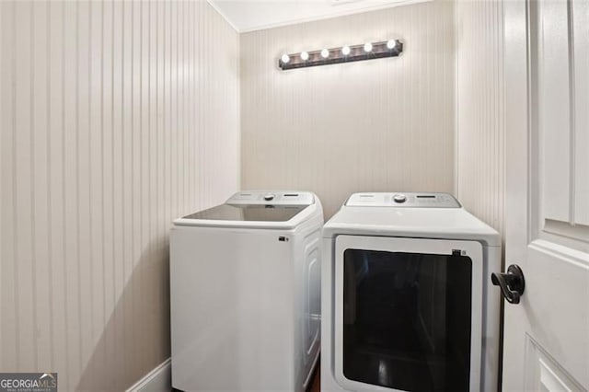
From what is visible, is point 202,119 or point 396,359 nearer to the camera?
point 396,359

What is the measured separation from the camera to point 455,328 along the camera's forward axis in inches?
43.9

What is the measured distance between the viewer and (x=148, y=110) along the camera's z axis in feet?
4.88

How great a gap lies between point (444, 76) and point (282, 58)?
1298 millimetres

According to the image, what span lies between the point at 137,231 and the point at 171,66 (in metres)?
1.01

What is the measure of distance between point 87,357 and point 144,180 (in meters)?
0.85

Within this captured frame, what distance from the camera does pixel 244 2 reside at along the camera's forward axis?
2.06 meters

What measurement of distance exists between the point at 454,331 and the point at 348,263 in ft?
1.66

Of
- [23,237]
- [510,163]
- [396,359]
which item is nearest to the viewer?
[510,163]

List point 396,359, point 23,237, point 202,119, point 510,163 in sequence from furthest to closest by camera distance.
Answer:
point 202,119
point 396,359
point 23,237
point 510,163

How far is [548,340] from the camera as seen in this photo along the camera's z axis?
524 millimetres

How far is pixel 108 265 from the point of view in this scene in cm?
128

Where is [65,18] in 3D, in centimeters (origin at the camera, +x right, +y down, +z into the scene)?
(-93, -72, 109)

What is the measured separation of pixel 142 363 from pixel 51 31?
1612 mm

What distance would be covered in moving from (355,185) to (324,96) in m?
0.81

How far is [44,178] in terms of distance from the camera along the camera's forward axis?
104 cm

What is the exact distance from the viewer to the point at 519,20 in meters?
0.62

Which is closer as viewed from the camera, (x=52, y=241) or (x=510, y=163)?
(x=510, y=163)

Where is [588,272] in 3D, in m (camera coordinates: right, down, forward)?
(0.46, 0.12, 0.42)

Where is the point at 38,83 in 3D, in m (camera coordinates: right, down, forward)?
(-0.97, -0.43, 1.01)

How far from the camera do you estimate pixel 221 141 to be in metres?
2.21

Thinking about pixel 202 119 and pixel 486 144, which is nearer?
pixel 486 144

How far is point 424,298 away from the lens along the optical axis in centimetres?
116
